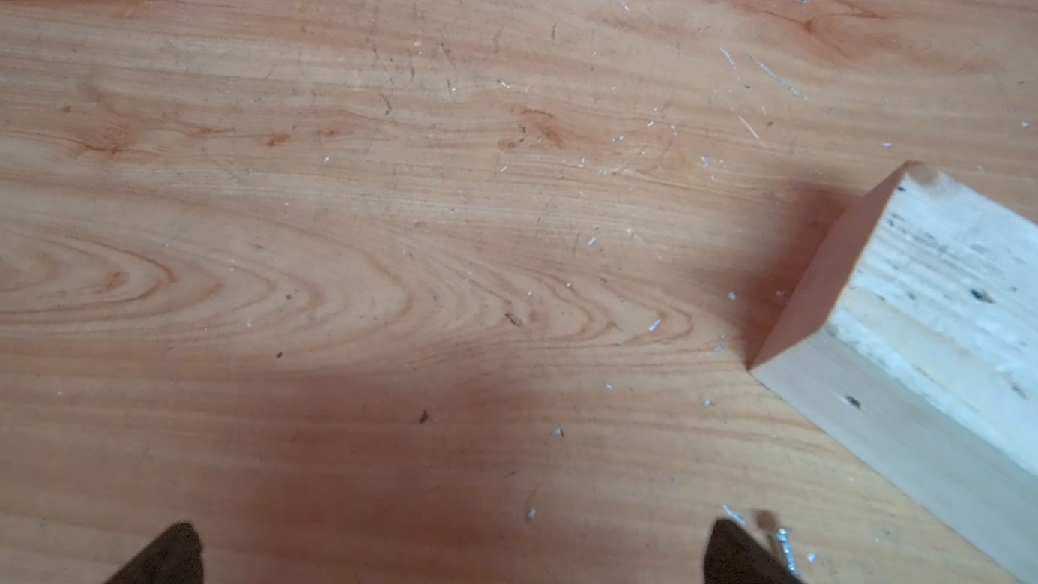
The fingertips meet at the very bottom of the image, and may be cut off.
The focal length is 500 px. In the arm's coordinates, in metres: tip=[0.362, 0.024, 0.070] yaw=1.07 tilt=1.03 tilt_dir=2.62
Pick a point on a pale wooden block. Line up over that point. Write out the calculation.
Pale wooden block: pixel (987, 357)
Going straight down, the gripper lands at: (446, 563)
Gap right in the image ≈ 0.144 m
Gap up in the image ≈ 0.043 m
Image right, in the arm's axes = (cos(yaw), sin(yaw)) = (cos(1.07), sin(1.07)) = (0.480, 0.877)
Image up, in the arm's axes = (-sin(yaw), cos(yaw)) = (-0.877, 0.480)
Move = gap right × image right + gap up × image up = 0.144 × (0.480, 0.877) + 0.043 × (-0.877, 0.480) = (0.031, 0.147) m
New position = tip + move = (0.362, 0.024) + (0.031, 0.147) = (0.393, 0.171) m
Distance to move = √(0.031² + 0.147²) = 0.150 m
Already lined up (within 0.02 m)? 0.150 ≥ 0.02, so no
